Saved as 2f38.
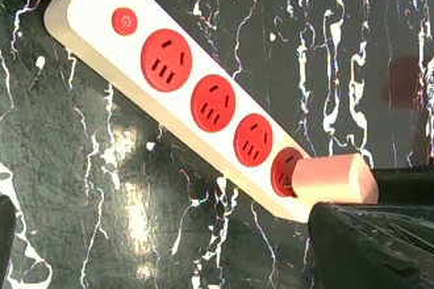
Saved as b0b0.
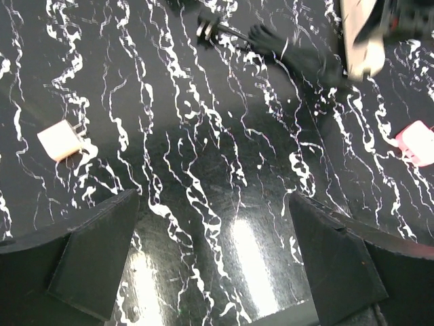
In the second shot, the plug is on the left.
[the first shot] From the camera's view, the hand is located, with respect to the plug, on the left.
